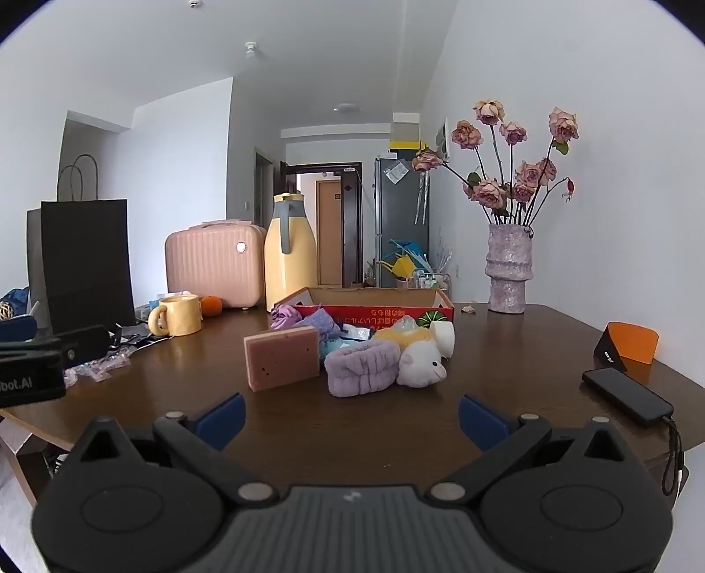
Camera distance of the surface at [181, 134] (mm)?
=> Maybe 2621 mm.
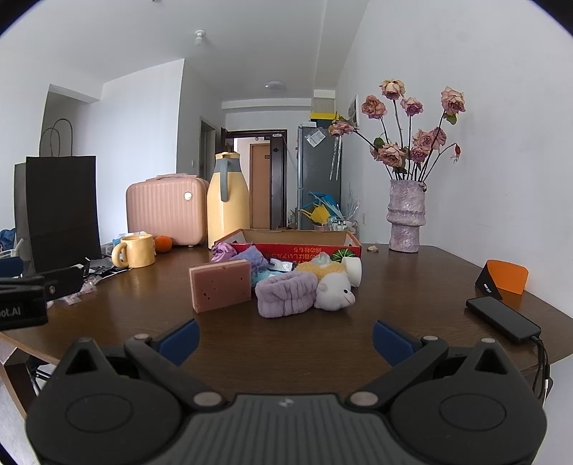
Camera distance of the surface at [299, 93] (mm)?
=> Maybe 3851 mm.
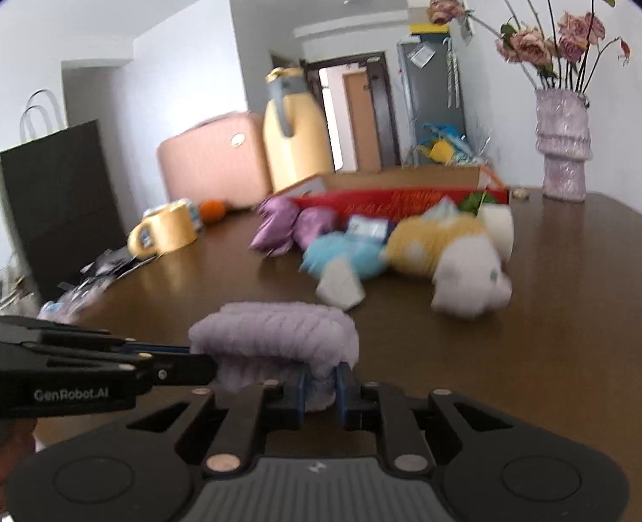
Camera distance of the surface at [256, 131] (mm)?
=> Maybe 672 mm.
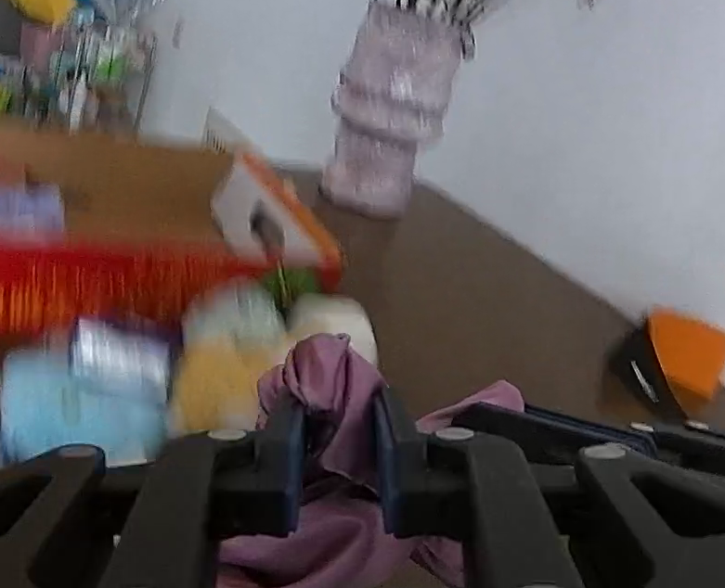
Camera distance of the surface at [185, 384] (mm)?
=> Maybe 335 mm.
